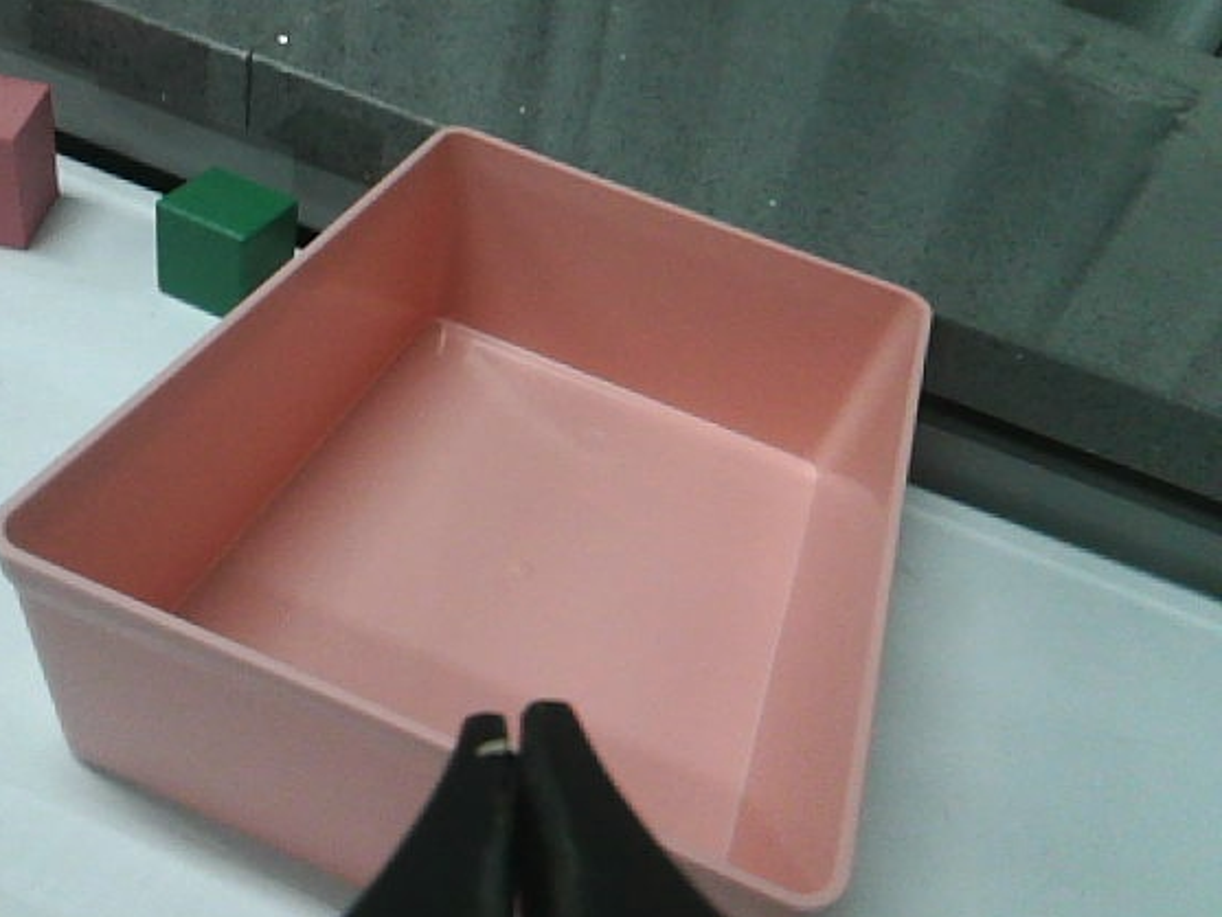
the pink bin width (real) (inches): 10.0
